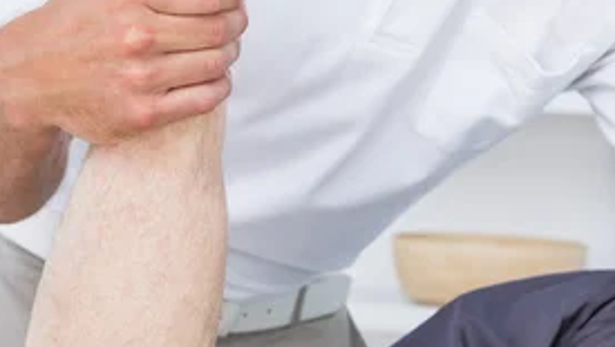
Question: Given 1m, is the wooden bowl @ (477, 263) nearer the camera than that?
Answer: no

Question: Distance, the wooden bowl @ (477, 263) to the surface at (414, 79) in m? Tell me briefly.
Answer: roughly 0.96m

Question: Say the depth of the surface at (423, 10). Measure in m. Tell me briefly.
Answer: It's about 2.19m away.

Question: What is the depth value of the surface at (412, 162) in m? Tell me briefly.
Answer: I'd estimate 2.28m.

